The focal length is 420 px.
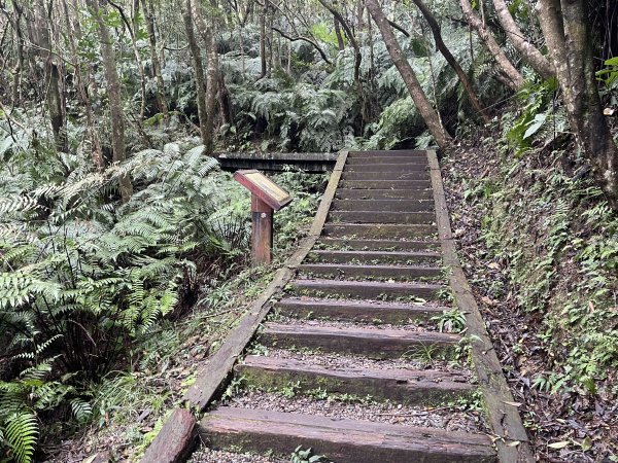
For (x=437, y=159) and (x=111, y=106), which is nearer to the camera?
(x=111, y=106)

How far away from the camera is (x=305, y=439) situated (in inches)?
97.5

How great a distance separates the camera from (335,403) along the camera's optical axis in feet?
9.45

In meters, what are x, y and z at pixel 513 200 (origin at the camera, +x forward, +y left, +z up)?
(5.06, -2.45, 0.38)

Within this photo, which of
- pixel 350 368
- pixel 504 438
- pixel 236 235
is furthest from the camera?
pixel 236 235

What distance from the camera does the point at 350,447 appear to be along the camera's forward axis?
2414 millimetres

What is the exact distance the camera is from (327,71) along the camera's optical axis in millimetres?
14102

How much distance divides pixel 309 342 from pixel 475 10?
298 inches

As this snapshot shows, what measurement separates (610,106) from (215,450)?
456 cm

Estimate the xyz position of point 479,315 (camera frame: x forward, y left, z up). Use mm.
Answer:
(3559, -1437, -707)

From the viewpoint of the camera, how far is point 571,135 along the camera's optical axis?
452 centimetres

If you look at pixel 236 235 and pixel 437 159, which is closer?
pixel 236 235

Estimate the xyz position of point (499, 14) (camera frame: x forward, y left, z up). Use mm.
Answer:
(5812, -2616, 2984)

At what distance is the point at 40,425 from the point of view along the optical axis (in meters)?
3.28

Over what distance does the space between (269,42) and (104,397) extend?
499 inches

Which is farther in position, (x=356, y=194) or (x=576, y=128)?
(x=356, y=194)

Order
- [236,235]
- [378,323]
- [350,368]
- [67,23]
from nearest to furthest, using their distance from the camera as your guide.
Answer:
[350,368] < [378,323] < [236,235] < [67,23]

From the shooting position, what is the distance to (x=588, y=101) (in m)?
3.00

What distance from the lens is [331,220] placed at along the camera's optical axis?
20.3 ft

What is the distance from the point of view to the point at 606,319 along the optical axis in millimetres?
2754

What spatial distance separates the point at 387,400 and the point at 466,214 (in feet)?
12.2

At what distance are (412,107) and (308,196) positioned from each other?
3.51 metres

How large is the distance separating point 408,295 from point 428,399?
4.44 feet
